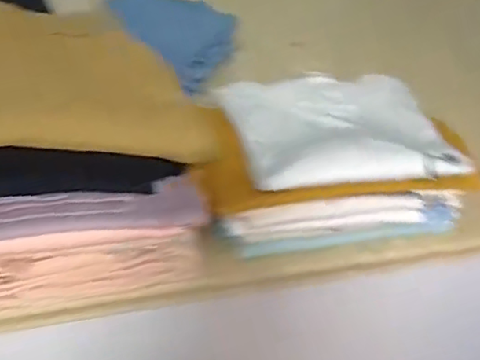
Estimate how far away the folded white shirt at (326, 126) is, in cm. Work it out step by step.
Opposite edges: (212, 97), (472, 171)
Physical size ≈ 29.9 cm
Size in pixels = √((472 - 212)² + (171 - 97)²) = 270 px
Focal length ≈ 580 px
Distance = focal length · physical size / size in pixels = 580 · 29.9 / 270 = 64.2 cm
